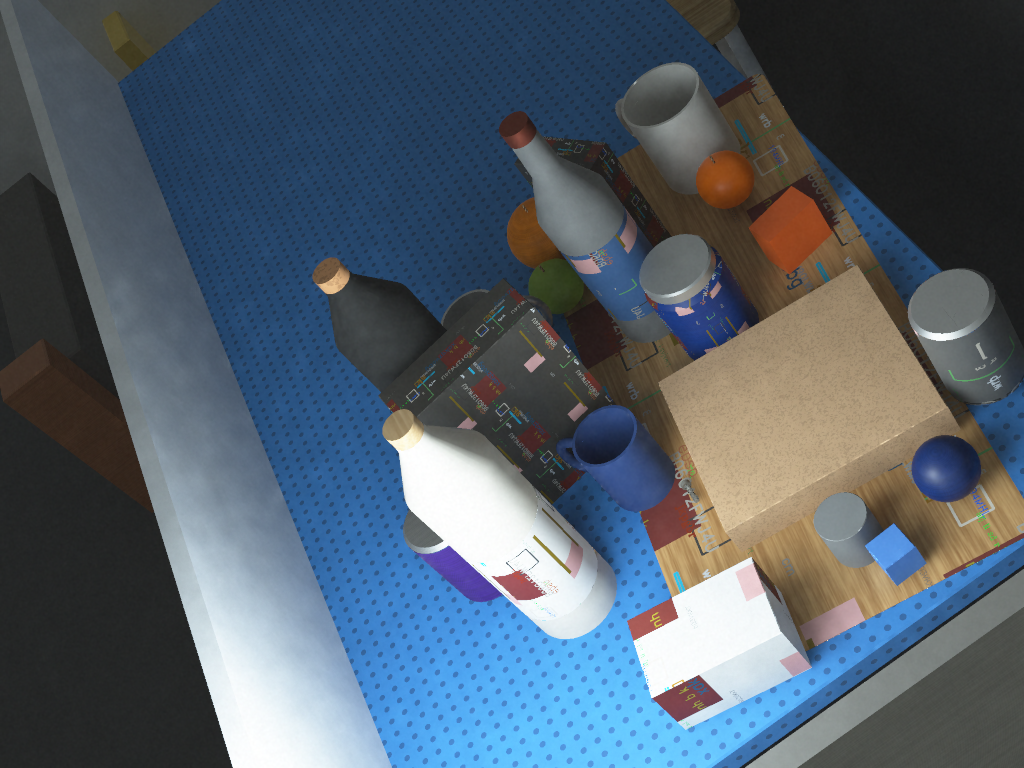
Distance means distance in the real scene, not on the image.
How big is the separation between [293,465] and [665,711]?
23.54 inches

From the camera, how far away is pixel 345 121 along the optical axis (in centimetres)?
213.4

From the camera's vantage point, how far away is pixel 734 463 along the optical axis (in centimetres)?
144.6

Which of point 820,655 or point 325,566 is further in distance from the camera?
point 325,566

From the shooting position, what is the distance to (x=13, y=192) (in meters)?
3.68

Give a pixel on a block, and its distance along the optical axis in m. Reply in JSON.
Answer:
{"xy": [790, 230], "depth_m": 1.560}

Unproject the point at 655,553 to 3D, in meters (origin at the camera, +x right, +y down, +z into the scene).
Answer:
(0.133, 0.158, 1.484)

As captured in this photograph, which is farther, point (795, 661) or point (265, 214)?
point (265, 214)

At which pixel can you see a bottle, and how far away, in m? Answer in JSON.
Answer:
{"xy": [588, 229], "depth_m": 1.505}

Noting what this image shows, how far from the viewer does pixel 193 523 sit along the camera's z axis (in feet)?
4.81

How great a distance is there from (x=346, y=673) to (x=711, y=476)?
0.41 metres

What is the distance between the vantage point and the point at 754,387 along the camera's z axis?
4.864 ft

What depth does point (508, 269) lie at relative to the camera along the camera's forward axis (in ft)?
5.92

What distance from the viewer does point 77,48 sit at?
2.42 m

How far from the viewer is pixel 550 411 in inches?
59.60

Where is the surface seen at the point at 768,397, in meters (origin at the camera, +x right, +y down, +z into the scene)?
(0.236, 0.012, 1.468)

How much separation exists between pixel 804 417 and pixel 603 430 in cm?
19.6

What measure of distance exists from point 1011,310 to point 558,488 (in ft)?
4.18
